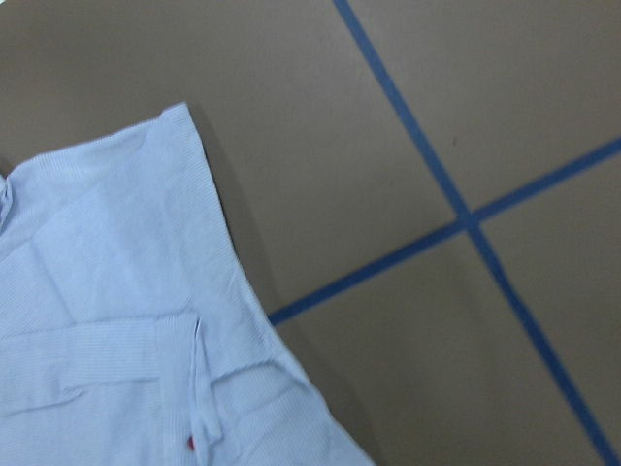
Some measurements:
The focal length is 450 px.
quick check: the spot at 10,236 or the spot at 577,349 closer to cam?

spot at 577,349

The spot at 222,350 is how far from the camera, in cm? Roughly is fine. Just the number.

34

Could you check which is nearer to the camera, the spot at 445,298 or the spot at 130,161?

spot at 445,298

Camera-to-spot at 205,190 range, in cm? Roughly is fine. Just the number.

36

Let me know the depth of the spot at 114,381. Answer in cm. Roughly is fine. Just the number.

36

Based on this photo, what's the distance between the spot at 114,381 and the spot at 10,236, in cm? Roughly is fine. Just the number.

16

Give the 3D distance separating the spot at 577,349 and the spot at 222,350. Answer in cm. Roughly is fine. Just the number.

25

